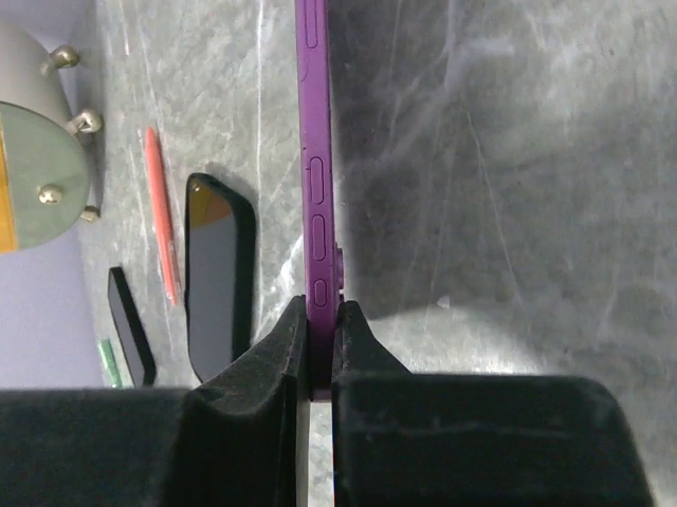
Q1. whats closer to the camera point 98,68 or point 478,264
A1. point 478,264

Q2. How distant is point 98,68 from point 65,352 in mm?
A2. 566 millimetres

Q3. Could you estimate how far point 334,115 is from the camera in mm?
A3. 182 millimetres

